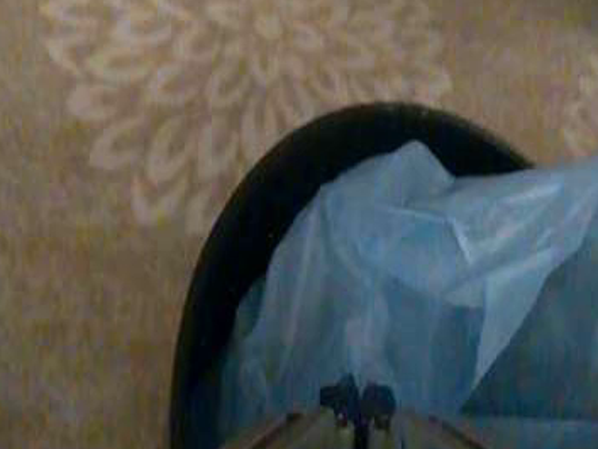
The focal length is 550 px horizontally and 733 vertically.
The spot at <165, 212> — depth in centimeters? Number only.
50.4
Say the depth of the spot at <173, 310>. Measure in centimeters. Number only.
47.2
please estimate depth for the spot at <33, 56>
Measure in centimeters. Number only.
53.0
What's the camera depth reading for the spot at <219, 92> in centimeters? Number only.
57.0
